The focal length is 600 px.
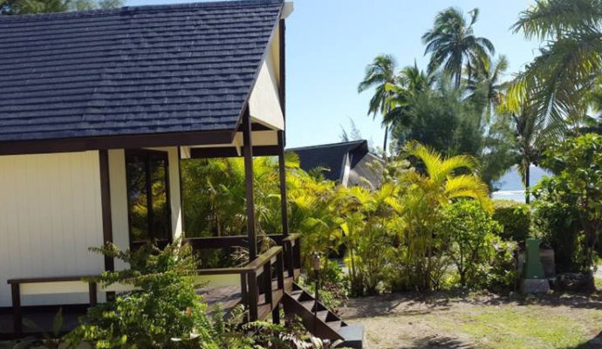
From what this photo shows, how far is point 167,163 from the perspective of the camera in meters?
9.89

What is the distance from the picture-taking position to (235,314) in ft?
21.5

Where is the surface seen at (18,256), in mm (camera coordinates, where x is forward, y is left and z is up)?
(7488, 3517, -1027)

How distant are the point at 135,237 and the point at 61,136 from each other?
87.7 inches

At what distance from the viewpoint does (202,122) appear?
657cm

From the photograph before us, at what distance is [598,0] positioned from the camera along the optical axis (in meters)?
10.3

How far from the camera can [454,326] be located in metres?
11.0

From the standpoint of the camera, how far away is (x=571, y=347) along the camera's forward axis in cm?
919

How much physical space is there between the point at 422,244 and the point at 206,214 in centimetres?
505

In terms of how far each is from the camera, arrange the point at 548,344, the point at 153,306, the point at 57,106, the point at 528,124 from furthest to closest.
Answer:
the point at 528,124 > the point at 548,344 > the point at 57,106 > the point at 153,306

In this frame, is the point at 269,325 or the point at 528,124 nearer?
the point at 269,325

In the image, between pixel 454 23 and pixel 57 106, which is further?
pixel 454 23

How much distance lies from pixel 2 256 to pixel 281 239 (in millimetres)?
4357

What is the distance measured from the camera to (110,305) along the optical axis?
6.08 metres

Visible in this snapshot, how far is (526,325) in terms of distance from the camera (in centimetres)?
1074

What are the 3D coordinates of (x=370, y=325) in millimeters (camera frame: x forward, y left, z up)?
(11656, -1345, -2919)

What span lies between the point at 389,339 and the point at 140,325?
5.83 meters

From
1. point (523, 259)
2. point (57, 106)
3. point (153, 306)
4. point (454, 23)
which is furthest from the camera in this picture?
point (454, 23)

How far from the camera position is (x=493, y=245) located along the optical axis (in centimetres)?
1470

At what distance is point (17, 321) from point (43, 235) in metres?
1.23

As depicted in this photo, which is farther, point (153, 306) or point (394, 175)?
point (394, 175)

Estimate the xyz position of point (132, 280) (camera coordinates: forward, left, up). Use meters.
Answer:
(6.05, 1.70, -1.07)

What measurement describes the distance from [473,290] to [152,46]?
31.5ft
